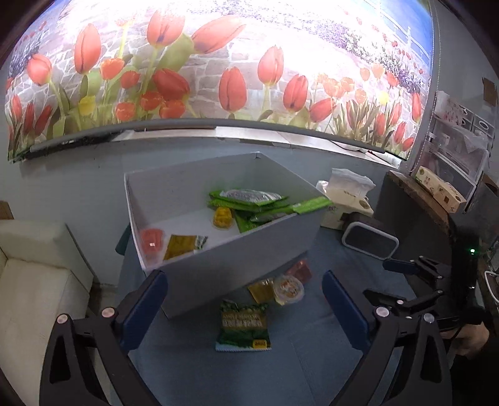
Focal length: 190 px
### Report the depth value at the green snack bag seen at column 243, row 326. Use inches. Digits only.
8.5

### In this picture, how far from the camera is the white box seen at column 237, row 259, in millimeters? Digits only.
220

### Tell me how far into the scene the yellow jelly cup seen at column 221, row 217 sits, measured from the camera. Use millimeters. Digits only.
369

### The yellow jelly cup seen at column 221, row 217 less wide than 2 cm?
No

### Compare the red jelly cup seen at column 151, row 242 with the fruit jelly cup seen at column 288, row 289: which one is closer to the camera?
fruit jelly cup

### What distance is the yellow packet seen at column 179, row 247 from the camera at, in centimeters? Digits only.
30.2

